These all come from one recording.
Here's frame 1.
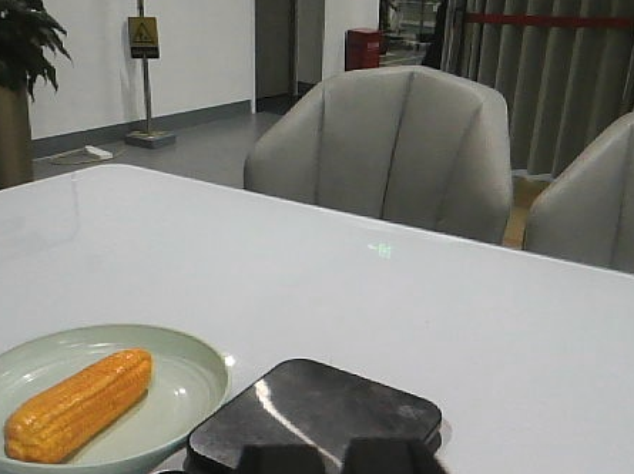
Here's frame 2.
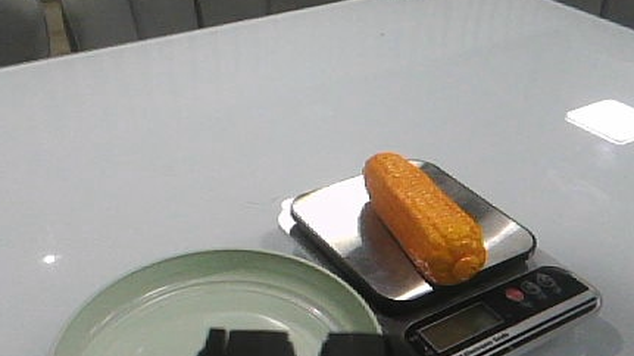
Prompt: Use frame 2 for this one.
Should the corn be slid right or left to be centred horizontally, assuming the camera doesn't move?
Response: left

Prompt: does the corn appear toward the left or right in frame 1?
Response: left

